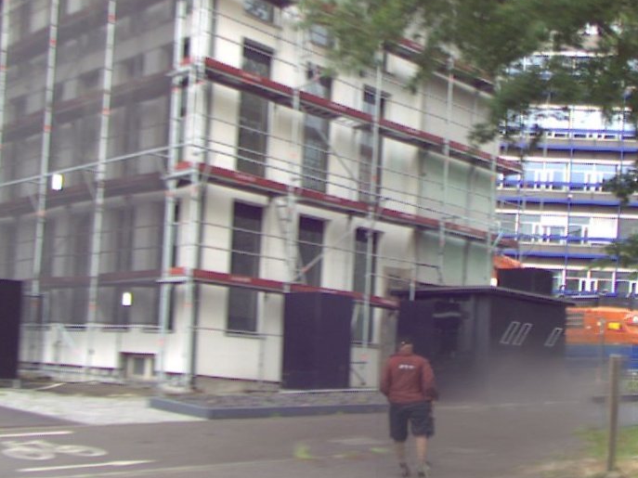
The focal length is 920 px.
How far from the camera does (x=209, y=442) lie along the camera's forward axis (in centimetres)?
1093

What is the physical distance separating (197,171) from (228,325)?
3.48 metres

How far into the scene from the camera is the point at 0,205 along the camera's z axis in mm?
23643

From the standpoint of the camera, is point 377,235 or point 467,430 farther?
point 377,235

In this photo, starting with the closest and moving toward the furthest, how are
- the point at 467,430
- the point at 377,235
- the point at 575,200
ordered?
1. the point at 467,430
2. the point at 377,235
3. the point at 575,200

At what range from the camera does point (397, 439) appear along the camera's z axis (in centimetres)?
1176

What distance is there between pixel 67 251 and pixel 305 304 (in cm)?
624

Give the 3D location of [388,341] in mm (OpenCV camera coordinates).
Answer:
(1716, 2431, 22786)

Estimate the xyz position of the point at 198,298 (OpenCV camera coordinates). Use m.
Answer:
(-2.47, 1.18, 18.82)

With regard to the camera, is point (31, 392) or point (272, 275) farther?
point (272, 275)

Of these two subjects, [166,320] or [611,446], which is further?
[166,320]

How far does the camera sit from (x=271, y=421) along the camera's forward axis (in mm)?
13249

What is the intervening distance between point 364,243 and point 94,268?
23.8ft

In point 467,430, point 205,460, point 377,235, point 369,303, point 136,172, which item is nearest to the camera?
point 205,460

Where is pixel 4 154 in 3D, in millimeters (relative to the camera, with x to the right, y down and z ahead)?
(-8718, -2224, 25791)

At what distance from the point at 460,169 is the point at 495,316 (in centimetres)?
476

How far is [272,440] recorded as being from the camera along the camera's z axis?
11327mm

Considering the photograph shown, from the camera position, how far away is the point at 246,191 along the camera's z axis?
65.9 feet

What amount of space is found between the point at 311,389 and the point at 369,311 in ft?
14.6

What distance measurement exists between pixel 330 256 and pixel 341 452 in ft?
37.5

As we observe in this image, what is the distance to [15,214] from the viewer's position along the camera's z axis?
2298 cm

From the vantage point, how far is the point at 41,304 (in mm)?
21064

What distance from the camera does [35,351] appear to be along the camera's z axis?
23365 millimetres
